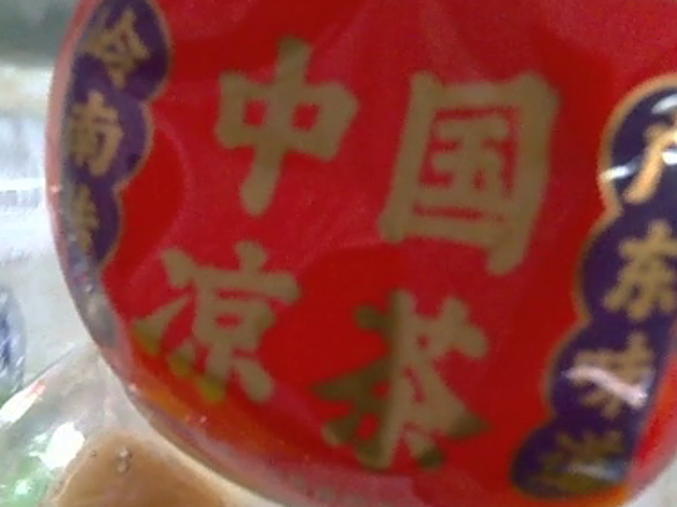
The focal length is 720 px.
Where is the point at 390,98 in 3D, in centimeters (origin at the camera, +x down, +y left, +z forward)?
(-1.6, -0.5, 7.7)

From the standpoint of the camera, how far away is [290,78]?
76mm

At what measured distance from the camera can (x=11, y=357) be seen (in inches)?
11.43

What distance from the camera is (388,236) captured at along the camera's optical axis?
7.7cm

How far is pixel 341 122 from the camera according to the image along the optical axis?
76mm

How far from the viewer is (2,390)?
11.50 inches

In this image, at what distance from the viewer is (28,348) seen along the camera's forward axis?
0.325 meters

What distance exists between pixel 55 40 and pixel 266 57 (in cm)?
28.8

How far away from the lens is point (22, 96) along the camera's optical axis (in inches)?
13.38

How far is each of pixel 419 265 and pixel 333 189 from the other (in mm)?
12

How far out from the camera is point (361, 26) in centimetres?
7.9

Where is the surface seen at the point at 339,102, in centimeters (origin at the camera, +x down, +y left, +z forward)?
(-1.6, 0.0, 7.6)

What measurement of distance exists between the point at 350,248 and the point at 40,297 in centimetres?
29.7

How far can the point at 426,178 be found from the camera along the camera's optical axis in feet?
0.257

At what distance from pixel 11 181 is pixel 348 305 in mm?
233

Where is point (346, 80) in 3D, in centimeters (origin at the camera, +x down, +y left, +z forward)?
(-1.8, -0.1, 7.7)

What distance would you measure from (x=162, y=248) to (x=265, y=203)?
0.039ft
